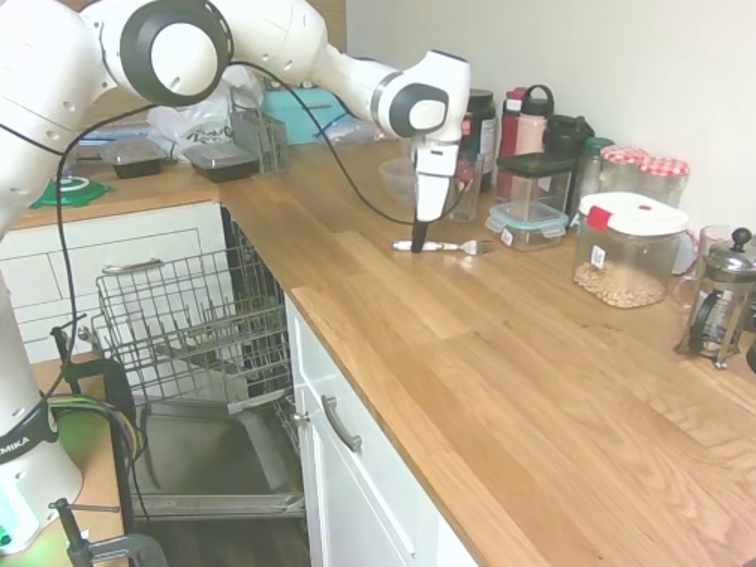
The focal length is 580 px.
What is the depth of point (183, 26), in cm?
57.6
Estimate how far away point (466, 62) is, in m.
0.923
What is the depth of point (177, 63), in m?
0.580
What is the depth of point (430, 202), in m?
0.966
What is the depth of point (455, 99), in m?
0.935
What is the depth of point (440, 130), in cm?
95.8
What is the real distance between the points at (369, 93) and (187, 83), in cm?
37.1
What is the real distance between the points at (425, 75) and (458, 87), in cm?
6.5
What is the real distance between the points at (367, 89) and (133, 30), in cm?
40.9
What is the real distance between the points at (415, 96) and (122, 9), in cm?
41.5
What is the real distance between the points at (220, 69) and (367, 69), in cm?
36.3
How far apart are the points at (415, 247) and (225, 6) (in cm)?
54.8
